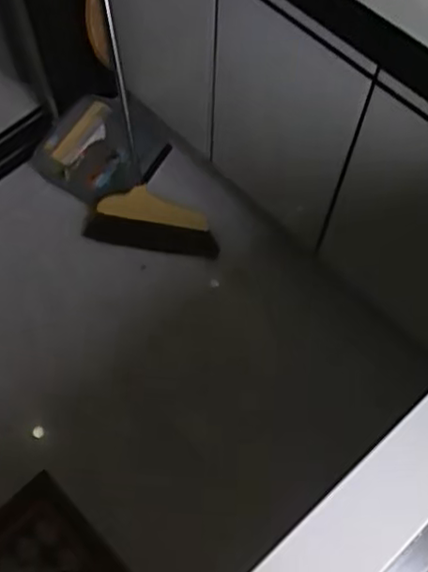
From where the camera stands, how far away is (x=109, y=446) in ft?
5.22

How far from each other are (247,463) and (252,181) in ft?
2.16

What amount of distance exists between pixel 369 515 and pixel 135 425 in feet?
3.71

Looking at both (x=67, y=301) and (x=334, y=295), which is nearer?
(x=334, y=295)

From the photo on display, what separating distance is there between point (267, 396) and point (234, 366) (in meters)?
0.11

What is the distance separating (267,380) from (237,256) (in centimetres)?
30.6

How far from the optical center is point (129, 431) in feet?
5.23

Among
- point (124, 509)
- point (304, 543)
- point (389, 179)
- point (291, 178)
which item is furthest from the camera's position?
point (124, 509)

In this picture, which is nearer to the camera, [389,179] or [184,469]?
[389,179]

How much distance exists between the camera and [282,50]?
113.5 centimetres

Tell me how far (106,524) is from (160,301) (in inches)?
21.90

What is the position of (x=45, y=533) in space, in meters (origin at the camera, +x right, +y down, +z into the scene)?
(-0.341, 0.499, 1.265)

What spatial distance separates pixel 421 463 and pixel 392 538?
0.07 m

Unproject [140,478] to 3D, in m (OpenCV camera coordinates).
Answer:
(-0.182, 0.473, 1.558)

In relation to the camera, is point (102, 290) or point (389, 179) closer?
point (389, 179)

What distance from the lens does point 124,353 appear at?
1625 mm

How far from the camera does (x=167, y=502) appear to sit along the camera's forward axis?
154.7 centimetres

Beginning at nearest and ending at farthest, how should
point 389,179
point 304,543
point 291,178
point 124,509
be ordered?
1. point 304,543
2. point 389,179
3. point 291,178
4. point 124,509

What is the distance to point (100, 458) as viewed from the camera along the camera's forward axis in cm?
158.3

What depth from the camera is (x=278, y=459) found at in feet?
5.03

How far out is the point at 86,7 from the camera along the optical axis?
4.616 feet

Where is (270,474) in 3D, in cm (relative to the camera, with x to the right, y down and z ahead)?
(13.2, 44.9, 152.4)

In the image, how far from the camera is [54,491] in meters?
1.30
